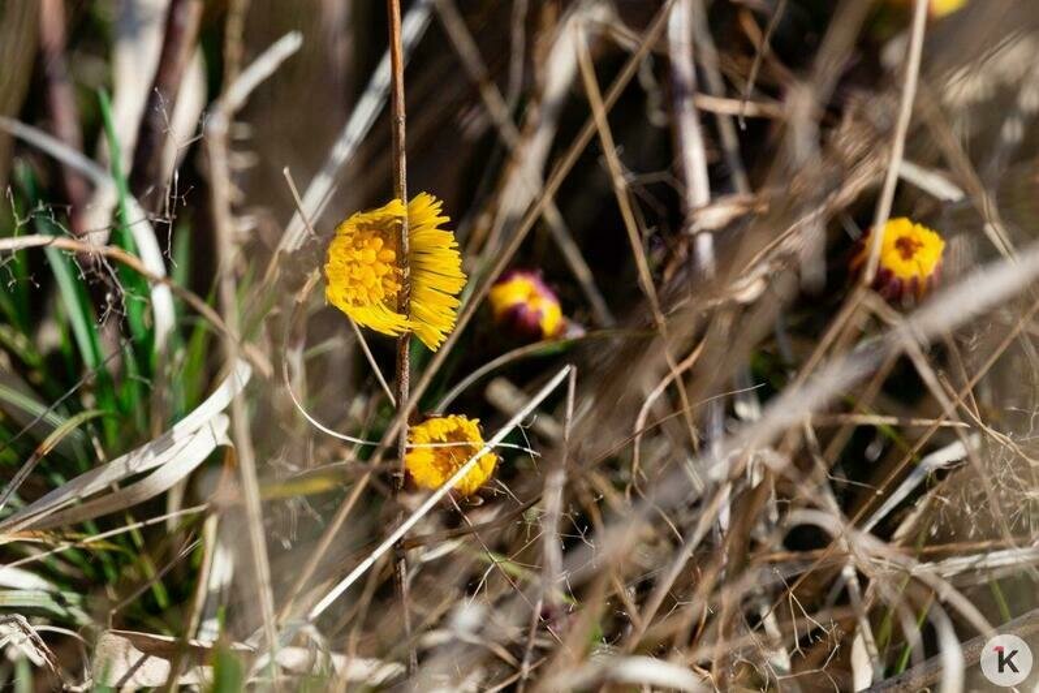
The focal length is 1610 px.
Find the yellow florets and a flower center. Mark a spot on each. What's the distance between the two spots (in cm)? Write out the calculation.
Yellow florets: pixel (382, 274), depth ≈ 26.7 cm
Flower center: pixel (367, 267), depth ≈ 26.7 cm
Offset across the image ≈ 0.3 cm
Depth offset = 26.7 − 26.7 = 0.0 cm
Straight-line distance = √(offset across the image² + depth offset²) = √(0.3² + 0.0²) = 0.3 cm
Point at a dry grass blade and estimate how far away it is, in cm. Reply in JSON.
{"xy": [435, 499], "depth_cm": 27.0}
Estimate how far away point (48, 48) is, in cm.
35.6
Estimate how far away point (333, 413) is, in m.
0.335
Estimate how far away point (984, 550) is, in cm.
31.3
